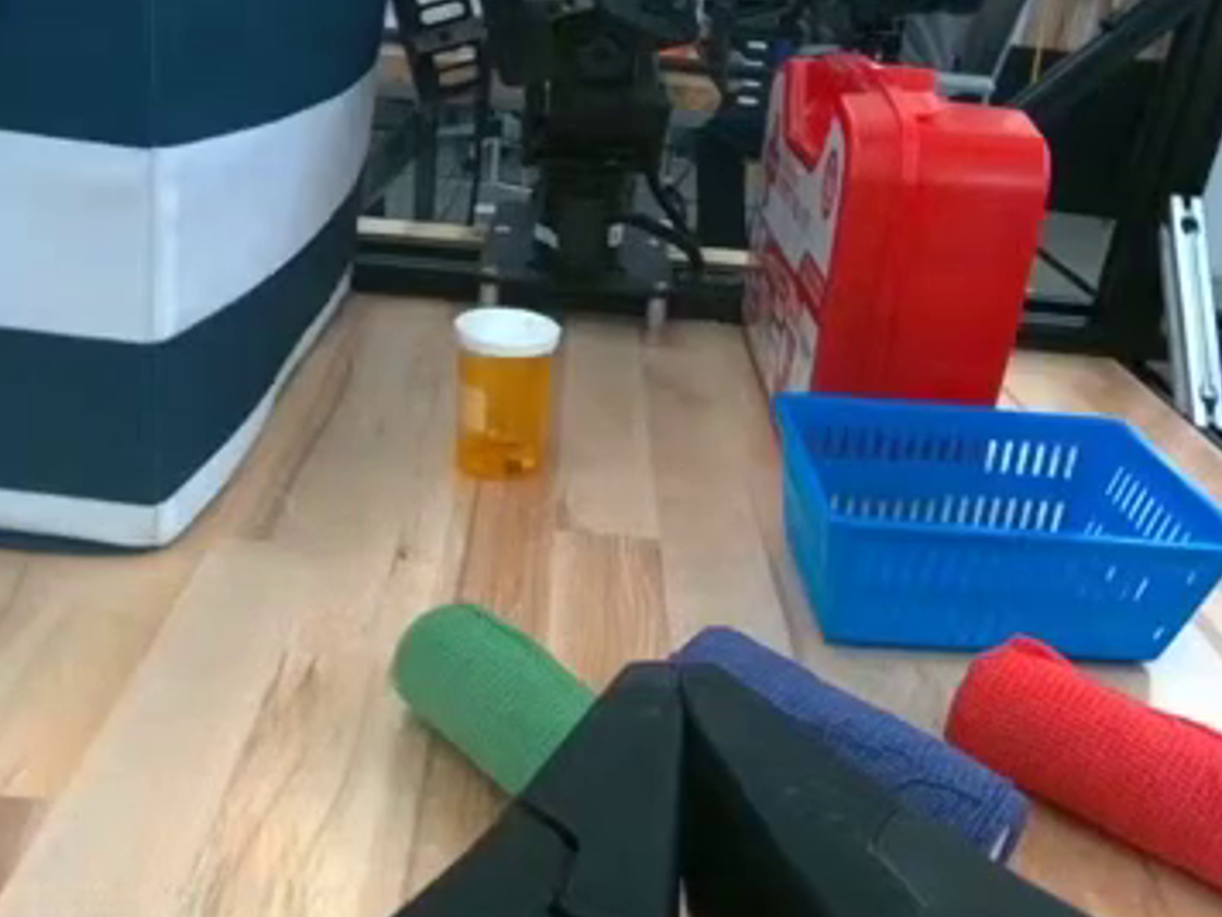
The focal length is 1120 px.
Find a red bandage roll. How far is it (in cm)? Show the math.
Position in the image: (1168, 784)
Opposite edges: (1116, 835), (1174, 718)
Apparent span = √((1174 - 1116)² + (835 - 718)²) = 131 px
Actual span ≈ 3.8 cm
Depth = focal length × actual span / apparent span = 1120 × 3.8 / 131 = 32.5 cm
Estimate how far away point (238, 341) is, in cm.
43.4
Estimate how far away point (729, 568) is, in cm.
44.8
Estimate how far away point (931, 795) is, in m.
0.288
